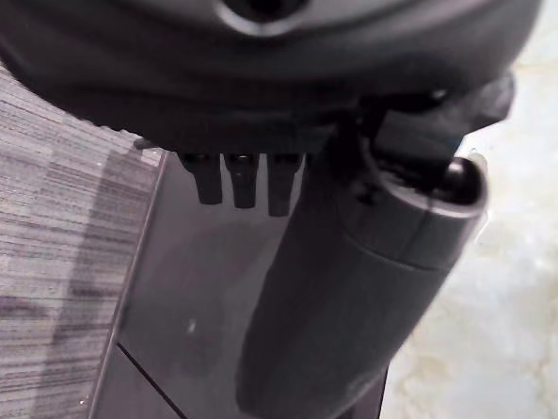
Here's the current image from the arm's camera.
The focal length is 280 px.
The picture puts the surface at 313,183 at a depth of 0.062 m.
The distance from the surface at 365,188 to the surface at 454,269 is 0.153 m.
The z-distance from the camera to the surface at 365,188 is 0.051 m.
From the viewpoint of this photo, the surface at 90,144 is 0.567 m away.
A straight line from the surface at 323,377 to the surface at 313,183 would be 0.048 m long.
